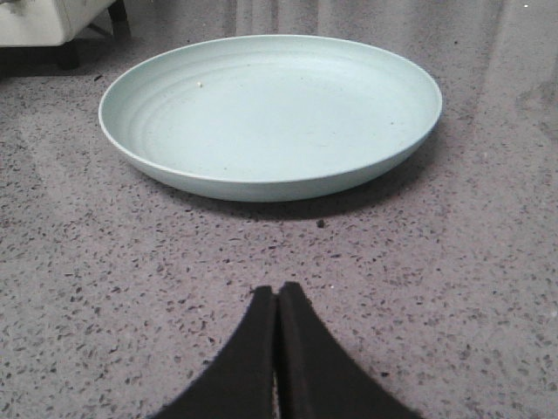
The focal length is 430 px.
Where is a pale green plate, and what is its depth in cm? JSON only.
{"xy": [269, 113], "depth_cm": 28.5}
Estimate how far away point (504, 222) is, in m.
0.199
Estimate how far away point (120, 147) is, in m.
0.206
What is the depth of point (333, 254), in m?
0.185
